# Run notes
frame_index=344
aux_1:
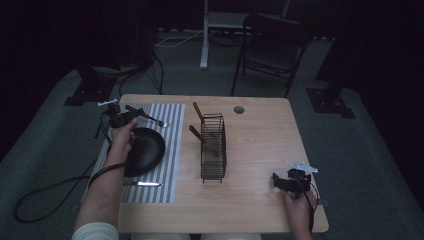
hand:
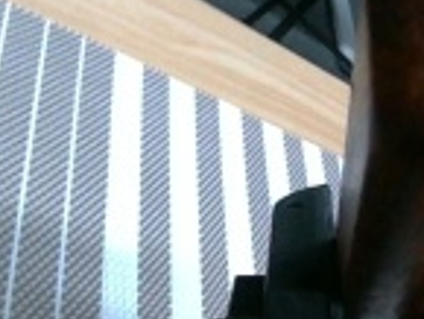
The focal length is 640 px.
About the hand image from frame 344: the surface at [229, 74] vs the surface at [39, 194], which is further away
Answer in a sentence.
That would be the surface at [229, 74].

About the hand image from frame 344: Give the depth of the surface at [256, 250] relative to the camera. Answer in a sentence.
The surface at [256, 250] sits about 225 mm away.

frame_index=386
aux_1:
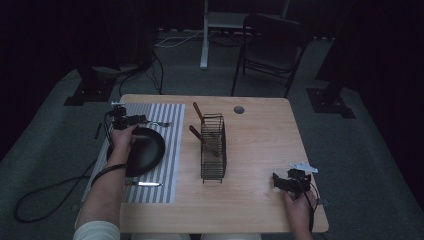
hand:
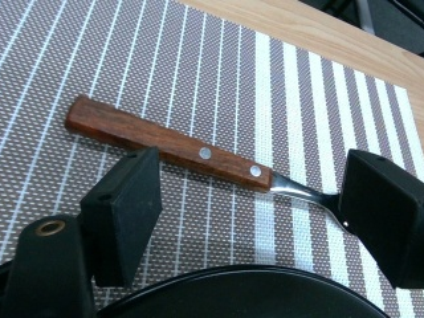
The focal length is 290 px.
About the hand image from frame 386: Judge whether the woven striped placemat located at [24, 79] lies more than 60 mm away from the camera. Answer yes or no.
Yes.

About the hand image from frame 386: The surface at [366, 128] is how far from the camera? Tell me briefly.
Around 203 mm.

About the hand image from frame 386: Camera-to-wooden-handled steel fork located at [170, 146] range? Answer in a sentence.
The camera is 134 mm from the wooden-handled steel fork located at [170, 146].

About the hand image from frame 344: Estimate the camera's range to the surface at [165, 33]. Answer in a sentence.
I'd estimate 261 mm.

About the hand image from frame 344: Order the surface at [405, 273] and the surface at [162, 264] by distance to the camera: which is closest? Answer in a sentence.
The surface at [405, 273] is in front.

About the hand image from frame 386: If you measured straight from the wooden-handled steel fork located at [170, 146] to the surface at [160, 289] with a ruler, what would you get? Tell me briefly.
Approximately 68 mm.

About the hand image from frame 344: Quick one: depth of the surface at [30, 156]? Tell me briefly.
Depth: 190 mm.

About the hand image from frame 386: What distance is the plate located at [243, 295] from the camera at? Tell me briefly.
Looks like 107 mm.

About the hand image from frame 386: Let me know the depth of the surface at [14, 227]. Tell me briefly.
Maybe 109 mm.

